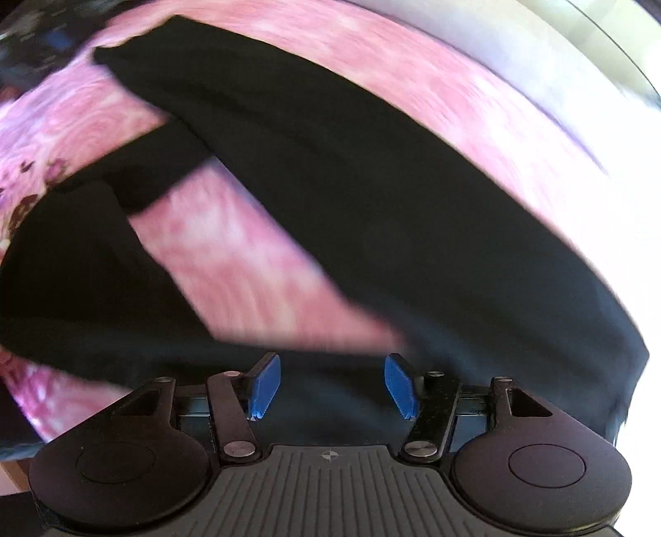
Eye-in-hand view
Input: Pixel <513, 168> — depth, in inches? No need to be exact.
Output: Around 14 inches.
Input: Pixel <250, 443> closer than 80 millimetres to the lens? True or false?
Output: True.
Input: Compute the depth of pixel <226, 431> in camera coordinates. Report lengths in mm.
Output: Around 65 millimetres.
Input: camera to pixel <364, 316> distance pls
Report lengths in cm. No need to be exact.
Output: Around 25 centimetres.
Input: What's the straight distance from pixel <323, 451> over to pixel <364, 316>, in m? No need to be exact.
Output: Around 0.19 metres.
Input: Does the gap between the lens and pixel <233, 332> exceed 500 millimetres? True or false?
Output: False.
